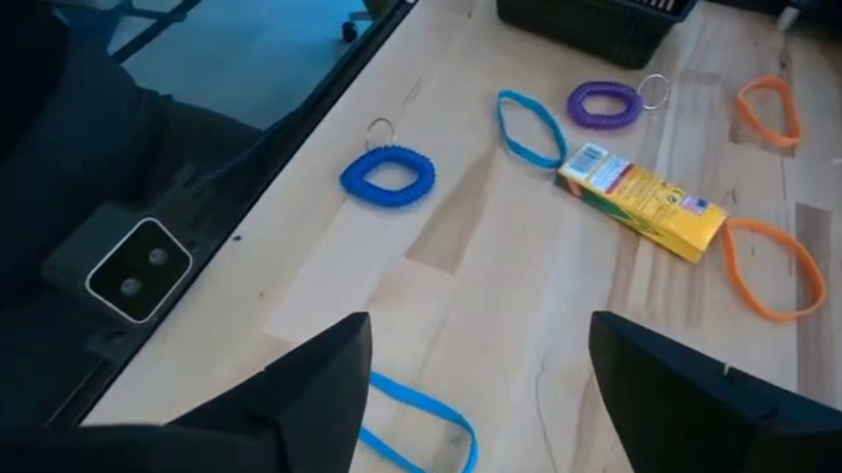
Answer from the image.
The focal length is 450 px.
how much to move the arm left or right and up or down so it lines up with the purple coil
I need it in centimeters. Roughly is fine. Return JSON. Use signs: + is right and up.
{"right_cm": 11, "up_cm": 5}

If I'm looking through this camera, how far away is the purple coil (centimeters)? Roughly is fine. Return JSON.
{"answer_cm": 33}

